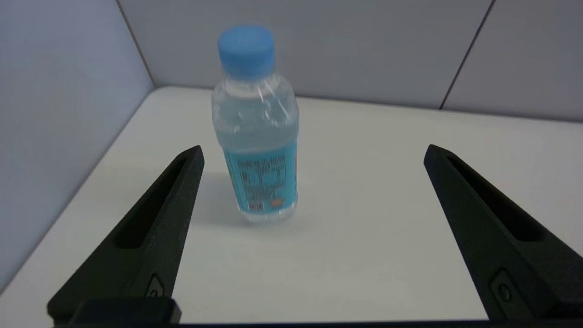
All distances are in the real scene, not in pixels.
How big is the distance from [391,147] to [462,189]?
0.845 ft

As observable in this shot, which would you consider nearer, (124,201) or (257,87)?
(257,87)

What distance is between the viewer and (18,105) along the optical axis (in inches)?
9.61

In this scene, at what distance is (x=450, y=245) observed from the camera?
0.268m

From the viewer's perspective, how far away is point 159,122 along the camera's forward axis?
37.1 cm

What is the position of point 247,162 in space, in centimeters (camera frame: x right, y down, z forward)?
(-3.3, -0.4, 20.3)

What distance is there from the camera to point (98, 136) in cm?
33.2

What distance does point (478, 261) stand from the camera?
86 mm

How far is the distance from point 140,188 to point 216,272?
0.426 feet

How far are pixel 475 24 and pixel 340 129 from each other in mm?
178

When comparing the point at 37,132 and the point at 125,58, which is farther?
the point at 125,58

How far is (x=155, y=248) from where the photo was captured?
76mm

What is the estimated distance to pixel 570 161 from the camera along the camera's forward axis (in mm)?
331

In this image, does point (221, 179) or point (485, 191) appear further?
point (221, 179)

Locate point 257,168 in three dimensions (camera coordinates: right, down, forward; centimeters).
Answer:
(-2.7, 0.0, 20.9)

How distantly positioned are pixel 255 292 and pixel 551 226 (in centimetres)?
28.6

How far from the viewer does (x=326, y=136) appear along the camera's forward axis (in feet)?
1.169

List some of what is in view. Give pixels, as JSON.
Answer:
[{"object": "soda water", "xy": [257, 136]}]
